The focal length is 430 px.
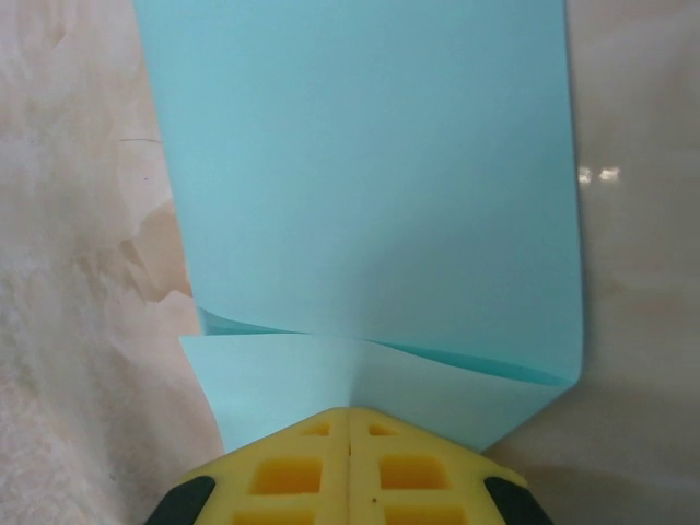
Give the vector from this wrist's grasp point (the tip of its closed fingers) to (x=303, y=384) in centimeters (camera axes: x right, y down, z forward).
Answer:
(-1.1, -0.8, 0.6)

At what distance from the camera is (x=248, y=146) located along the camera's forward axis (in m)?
0.09

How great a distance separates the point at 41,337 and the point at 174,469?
0.11 metres

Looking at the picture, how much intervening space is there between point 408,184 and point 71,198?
133 mm

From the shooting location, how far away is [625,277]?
0.188 feet

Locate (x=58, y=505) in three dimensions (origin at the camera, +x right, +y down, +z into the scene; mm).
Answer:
(-173, 141, 252)

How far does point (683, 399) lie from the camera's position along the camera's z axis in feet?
0.18

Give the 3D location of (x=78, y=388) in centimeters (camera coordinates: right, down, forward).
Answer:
(-12.1, 5.4, 18.9)

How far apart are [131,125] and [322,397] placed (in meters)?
0.09

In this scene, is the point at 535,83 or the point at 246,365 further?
the point at 246,365

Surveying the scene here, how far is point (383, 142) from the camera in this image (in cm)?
7.4

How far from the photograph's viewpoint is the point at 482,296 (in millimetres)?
70

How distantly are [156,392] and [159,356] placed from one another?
0.02 meters

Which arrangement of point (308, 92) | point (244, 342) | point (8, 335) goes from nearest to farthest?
point (308, 92)
point (244, 342)
point (8, 335)

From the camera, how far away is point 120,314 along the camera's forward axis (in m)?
0.15

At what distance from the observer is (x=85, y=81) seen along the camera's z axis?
0.415 ft

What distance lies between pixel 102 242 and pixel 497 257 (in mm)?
132

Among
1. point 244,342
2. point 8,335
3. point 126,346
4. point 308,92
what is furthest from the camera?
point 8,335

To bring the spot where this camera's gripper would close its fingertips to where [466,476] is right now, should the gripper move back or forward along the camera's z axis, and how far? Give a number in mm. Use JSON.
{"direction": "back", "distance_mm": 30}

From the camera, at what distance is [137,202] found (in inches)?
4.91

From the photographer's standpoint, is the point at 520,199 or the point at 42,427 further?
the point at 42,427

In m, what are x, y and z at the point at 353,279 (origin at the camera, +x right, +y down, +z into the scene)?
(0.001, 0.002, 0.084)

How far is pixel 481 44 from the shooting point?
61mm

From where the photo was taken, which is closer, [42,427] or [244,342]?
[244,342]

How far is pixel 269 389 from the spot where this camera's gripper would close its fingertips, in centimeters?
2.5

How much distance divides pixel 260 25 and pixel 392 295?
2.30 inches

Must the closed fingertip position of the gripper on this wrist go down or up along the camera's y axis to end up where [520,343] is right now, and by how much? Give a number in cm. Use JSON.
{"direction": "up", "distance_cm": 2.3}
